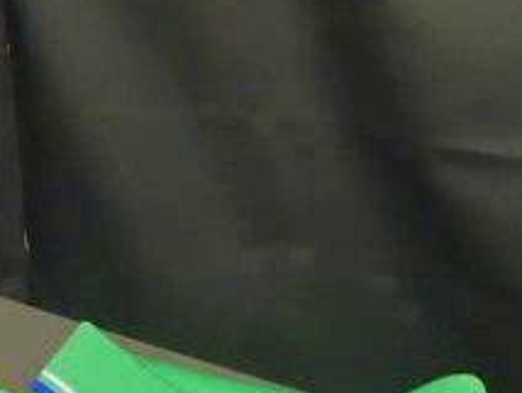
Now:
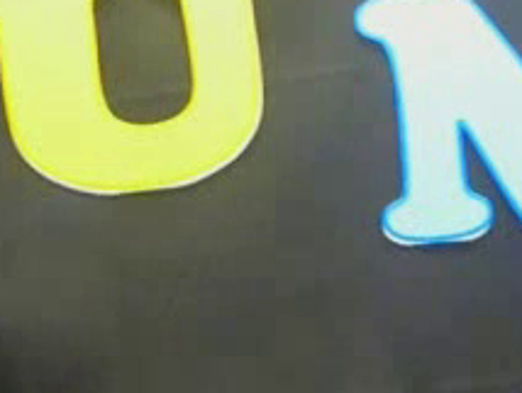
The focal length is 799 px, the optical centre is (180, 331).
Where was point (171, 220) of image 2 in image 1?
out of view
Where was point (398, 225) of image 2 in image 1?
out of view
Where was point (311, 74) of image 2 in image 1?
out of view
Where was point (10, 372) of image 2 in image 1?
[426, 89]
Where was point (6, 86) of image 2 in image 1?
out of view
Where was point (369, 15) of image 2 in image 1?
out of view
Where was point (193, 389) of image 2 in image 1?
out of view
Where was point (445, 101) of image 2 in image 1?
out of view
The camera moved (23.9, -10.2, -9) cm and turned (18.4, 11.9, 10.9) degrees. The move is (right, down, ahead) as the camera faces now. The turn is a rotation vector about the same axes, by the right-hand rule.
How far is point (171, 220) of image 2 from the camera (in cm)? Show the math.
Same point in image 1: out of view, so can't triangulate
Estimated depth: about 82.8 cm
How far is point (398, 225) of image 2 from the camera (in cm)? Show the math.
Same point in image 1: out of view, so can't triangulate
Estimated depth: about 79.2 cm
